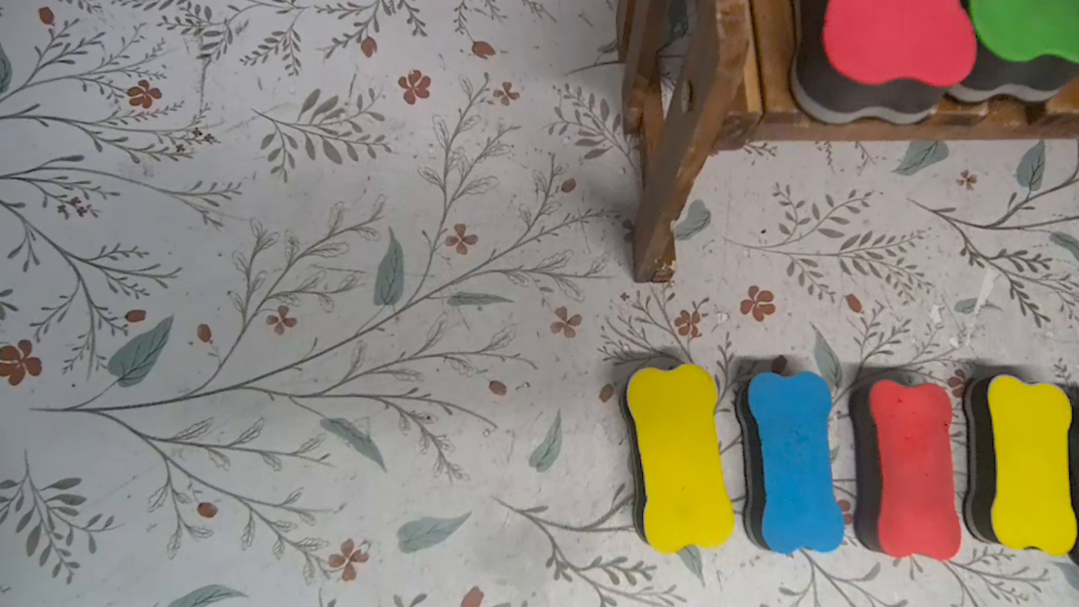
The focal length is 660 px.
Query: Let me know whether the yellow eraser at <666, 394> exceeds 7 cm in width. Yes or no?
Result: No.
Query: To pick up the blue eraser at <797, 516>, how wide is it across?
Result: About 3.4 cm.
